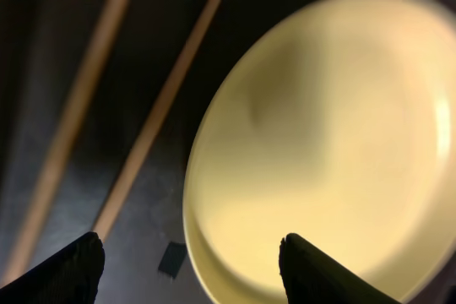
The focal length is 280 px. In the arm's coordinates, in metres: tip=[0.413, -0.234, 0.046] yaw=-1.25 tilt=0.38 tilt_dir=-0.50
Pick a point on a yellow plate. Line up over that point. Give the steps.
Yellow plate: at (322, 164)
Spot straight below the gripper: (160, 201)
Gap right in the image ~ 0.093 m
Gap up in the image ~ 0.016 m
Image right, in the arm's axes = (cos(yaw), sin(yaw)) = (cos(-1.25), sin(-1.25)) = (0.315, -0.949)
Image up, in the arm's axes = (-sin(yaw), cos(yaw)) = (0.949, 0.315)
Move = gap right * image right + gap up * image up = 0.093 * (0.315, -0.949) + 0.016 * (0.949, 0.315) = (0.044, -0.083) m
New position = tip + move = (0.413, -0.234) + (0.044, -0.083) = (0.457, -0.317) m
Length of the move = sqrt(0.044**2 + (-0.083)**2) = 0.094 m
Lined up before the move (within 0.02 m)? 0.094 >= 0.02, so no
